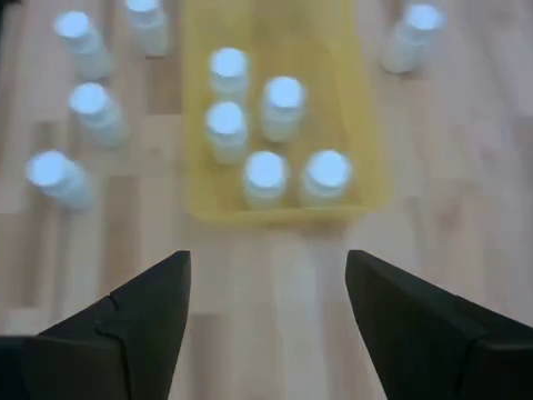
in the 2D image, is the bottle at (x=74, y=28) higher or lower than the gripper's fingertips Higher.
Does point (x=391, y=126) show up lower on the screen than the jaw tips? No.
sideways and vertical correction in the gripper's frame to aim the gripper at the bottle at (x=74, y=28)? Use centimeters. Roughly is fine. Left: 18 centimeters / up: 9 centimeters.
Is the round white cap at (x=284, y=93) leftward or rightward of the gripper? Right.
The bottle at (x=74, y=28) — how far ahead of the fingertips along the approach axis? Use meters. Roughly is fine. 0.32 meters.
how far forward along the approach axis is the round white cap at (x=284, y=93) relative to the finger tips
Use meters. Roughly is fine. 0.27 meters.
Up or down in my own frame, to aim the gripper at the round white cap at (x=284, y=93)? Up.
